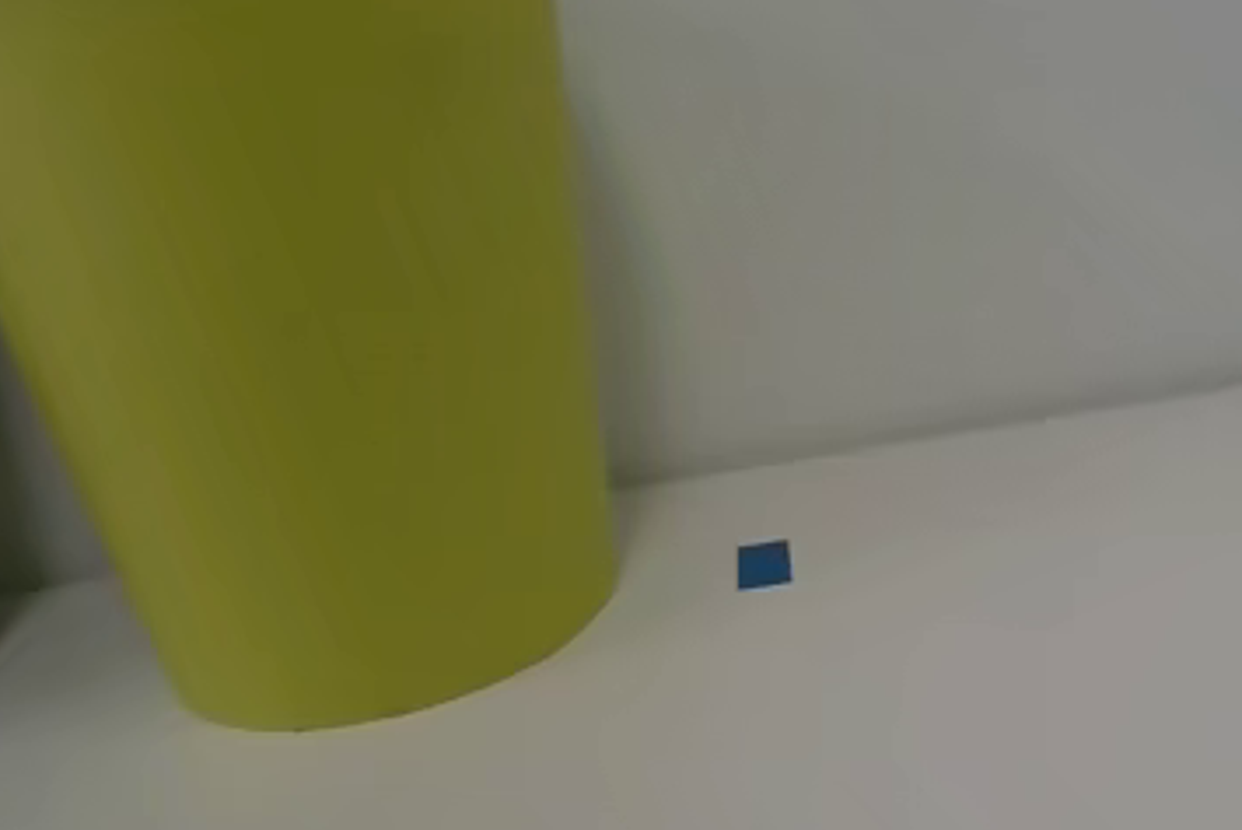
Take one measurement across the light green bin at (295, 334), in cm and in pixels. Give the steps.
True size ≈ 17.2 cm
Edge pixels: (3, 342), (585, 281)
Size in the image = sqrt((585 - 3)^2 + (342 - 281)^2) = 585 px
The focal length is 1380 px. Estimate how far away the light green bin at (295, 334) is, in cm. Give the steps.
Depth = focal length * true size / size in the image = 1380 * 17.2 / 585 = 40.6 cm
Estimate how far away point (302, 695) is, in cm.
41.8
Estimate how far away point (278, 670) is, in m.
0.416
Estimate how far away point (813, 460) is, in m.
0.582
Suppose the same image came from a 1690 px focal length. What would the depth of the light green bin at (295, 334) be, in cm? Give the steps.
Depth = focal length * true size / size in the image = 1690 * 17.2 / 585 = 49.7 cm
